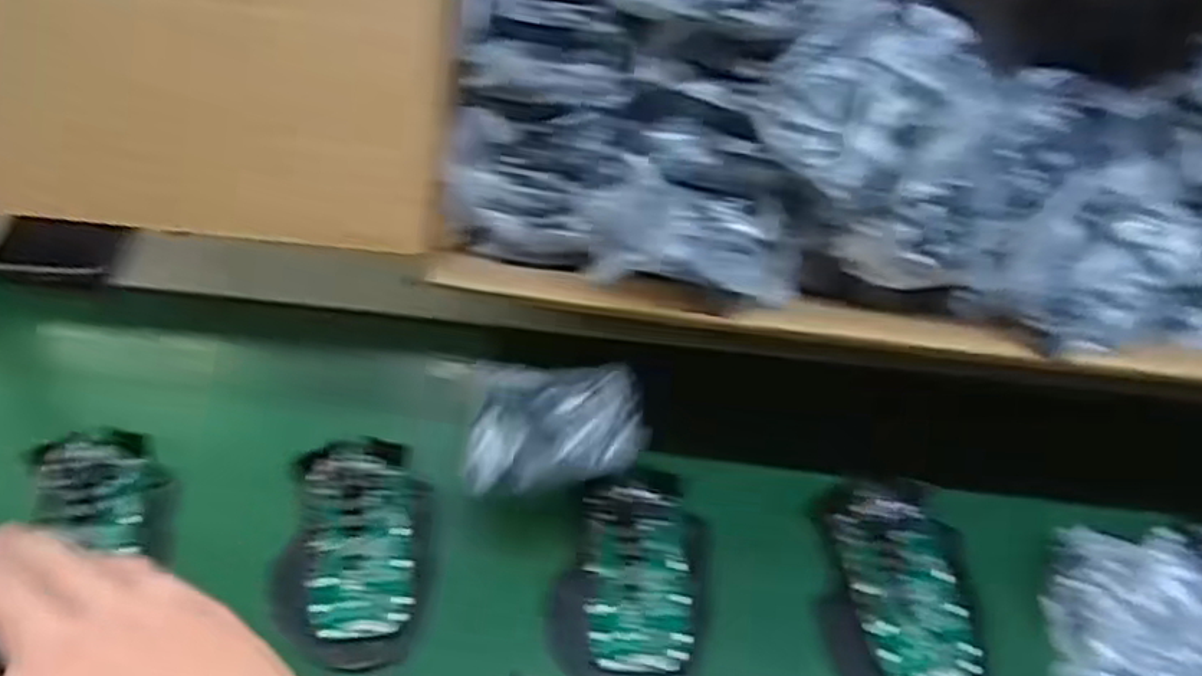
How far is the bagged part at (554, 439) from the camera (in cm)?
41.1
